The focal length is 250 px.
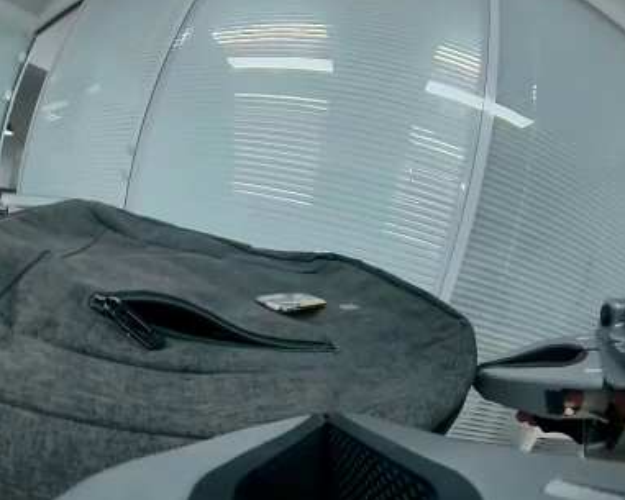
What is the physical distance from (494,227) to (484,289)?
181 millimetres

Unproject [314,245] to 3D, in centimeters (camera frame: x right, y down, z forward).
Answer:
(0.4, -1.4, 70.1)

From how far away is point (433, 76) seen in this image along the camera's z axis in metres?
0.643

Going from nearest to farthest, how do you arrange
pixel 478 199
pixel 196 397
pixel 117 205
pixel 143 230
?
pixel 196 397, pixel 143 230, pixel 478 199, pixel 117 205

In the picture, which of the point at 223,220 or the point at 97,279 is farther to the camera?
the point at 223,220

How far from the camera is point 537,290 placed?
1.893 feet

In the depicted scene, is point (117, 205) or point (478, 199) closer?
point (478, 199)

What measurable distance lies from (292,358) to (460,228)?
2.091ft

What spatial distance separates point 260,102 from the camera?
28.68 inches

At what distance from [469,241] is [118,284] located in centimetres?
73.9

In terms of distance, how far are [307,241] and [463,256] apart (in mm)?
439

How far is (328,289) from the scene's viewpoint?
32.4 cm

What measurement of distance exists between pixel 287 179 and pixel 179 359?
657mm

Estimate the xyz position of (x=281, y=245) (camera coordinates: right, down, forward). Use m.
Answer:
(-0.090, -0.015, 0.717)

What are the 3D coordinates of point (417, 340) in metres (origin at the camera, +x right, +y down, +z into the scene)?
(0.096, 0.080, 0.203)

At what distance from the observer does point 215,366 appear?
0.380 feet

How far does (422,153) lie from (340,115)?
253 mm

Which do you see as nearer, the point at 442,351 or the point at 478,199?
the point at 442,351

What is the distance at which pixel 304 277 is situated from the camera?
342mm

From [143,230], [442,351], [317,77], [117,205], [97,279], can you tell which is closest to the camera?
[97,279]

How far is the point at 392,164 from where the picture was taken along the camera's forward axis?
0.665 meters

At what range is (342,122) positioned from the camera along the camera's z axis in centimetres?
68.8

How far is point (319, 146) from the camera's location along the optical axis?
69.9 cm
